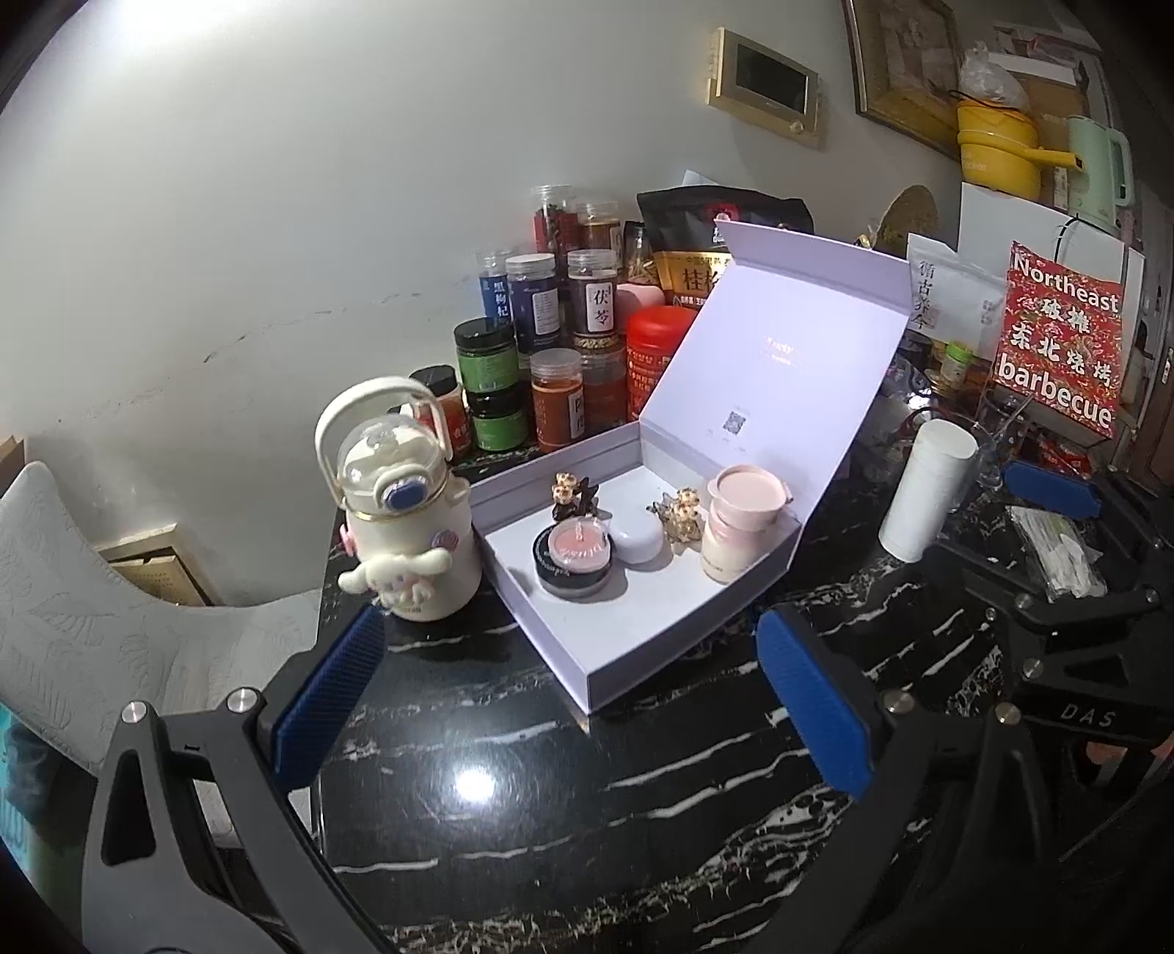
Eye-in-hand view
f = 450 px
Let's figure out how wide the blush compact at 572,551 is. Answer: Something like 6.3 cm.
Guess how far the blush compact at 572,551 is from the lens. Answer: Somewhere near 35.9 cm.
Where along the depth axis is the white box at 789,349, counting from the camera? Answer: 38.7 cm.
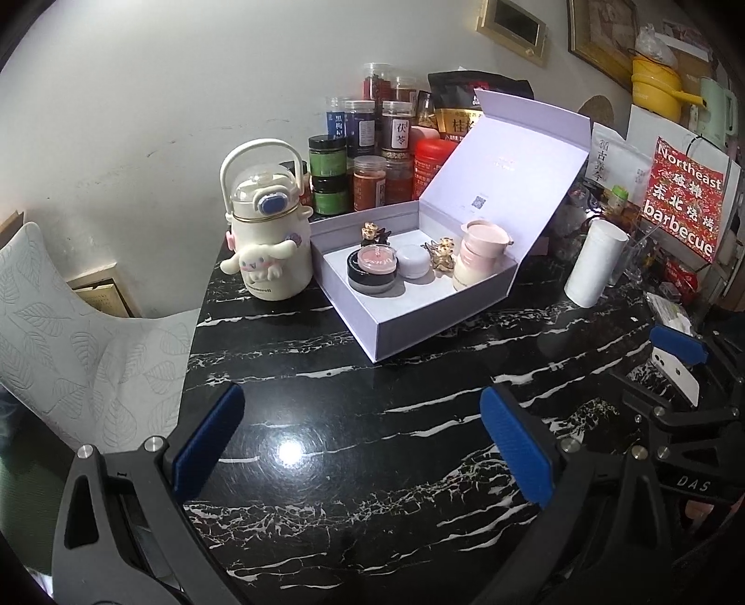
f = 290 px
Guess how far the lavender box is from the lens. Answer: Somewhere near 36.8 cm.
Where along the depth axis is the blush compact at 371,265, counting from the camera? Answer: 35.4 cm.
